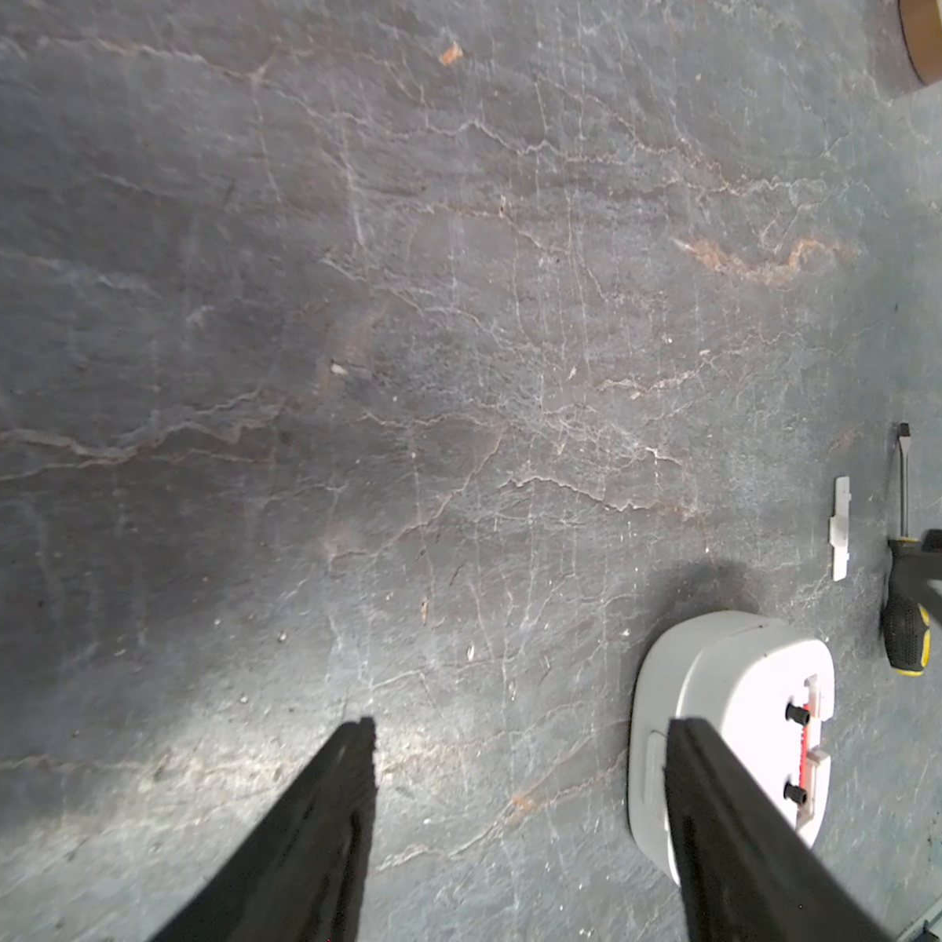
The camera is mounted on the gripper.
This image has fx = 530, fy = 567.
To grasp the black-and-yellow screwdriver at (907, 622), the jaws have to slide right.
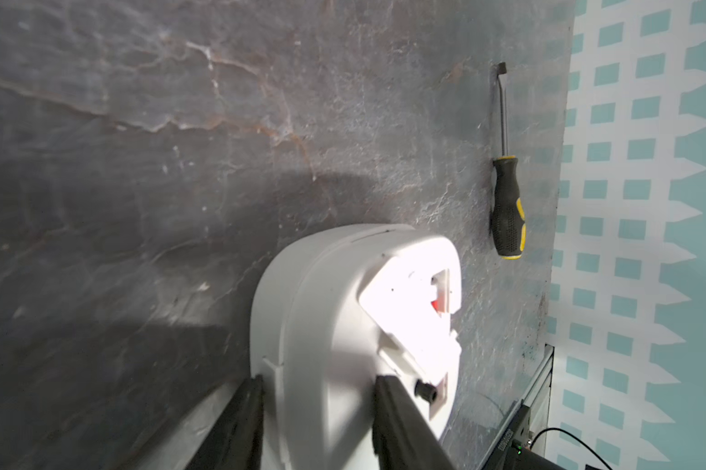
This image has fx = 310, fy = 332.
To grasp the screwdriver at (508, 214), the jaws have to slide right.
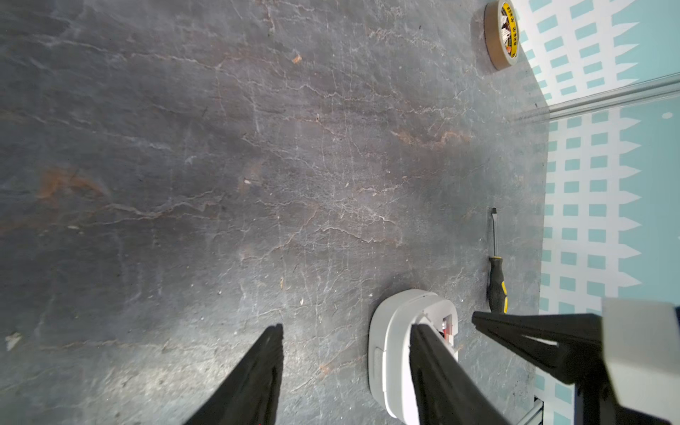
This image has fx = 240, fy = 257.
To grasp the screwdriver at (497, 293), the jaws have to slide right.
